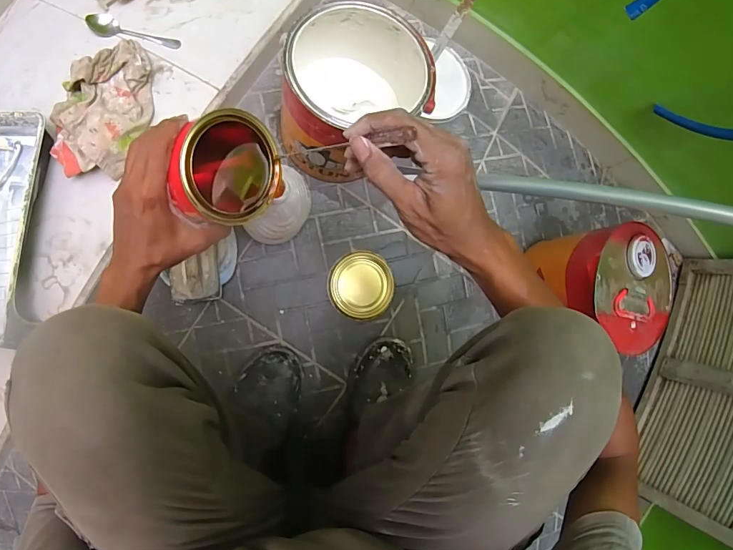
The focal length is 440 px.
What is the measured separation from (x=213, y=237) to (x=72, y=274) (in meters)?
0.288

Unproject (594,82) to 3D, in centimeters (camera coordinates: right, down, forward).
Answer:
(42.4, -31.5, 64.6)

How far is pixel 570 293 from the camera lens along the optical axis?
0.571 meters

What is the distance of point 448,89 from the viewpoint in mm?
724

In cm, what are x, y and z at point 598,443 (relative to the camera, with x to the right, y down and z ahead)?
(15.6, 10.4, 24.0)

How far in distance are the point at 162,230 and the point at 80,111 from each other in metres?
0.304

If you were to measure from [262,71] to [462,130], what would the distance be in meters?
0.352

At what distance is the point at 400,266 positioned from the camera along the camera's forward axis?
707mm

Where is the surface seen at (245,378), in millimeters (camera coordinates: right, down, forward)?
(-165, 147, 593)

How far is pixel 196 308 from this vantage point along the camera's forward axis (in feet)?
2.051

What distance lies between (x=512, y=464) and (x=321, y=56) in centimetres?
57.4

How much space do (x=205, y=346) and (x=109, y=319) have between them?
0.438 meters

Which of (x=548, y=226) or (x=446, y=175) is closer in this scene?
(x=446, y=175)

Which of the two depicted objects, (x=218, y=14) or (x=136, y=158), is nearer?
(x=136, y=158)

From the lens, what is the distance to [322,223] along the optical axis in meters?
0.673

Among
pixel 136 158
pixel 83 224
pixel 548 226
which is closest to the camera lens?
pixel 136 158

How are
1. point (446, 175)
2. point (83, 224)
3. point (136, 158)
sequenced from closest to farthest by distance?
point (446, 175) → point (136, 158) → point (83, 224)

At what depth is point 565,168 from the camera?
78.3 centimetres

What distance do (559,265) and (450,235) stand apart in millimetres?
406

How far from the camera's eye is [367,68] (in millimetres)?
596

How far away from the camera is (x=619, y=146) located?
2.480 ft

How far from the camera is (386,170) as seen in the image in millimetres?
313

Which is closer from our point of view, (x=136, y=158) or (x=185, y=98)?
(x=136, y=158)
